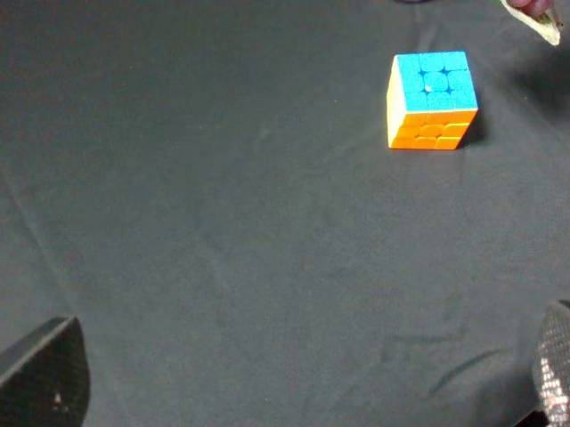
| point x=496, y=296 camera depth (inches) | 16 |
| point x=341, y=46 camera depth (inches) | 20 |
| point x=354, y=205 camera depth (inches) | 18 |
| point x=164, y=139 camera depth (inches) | 19 |
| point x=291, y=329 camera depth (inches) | 16 |
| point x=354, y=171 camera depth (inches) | 18 |
